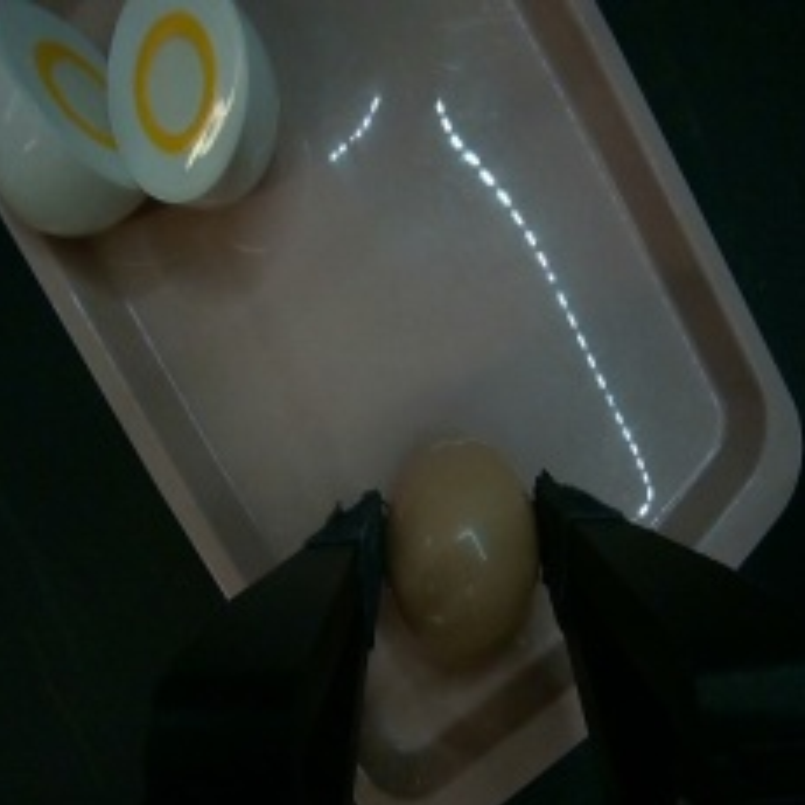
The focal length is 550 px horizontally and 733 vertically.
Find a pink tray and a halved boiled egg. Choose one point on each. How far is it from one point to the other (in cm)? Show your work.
Pink tray: pixel (649, 316), depth ≈ 16.2 cm
Halved boiled egg: pixel (117, 99), depth ≈ 12.8 cm
Difference in the image plane ≈ 14.2 cm
Depth difference = 16.2 - 12.8 = 3.4 cm
Straight-line distance = √(difference in the image plane² + depth difference²) = √(14.2² + 3.4²) = 14.6 cm
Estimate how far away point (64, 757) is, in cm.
15.8
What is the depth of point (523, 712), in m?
0.159
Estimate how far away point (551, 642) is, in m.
0.162
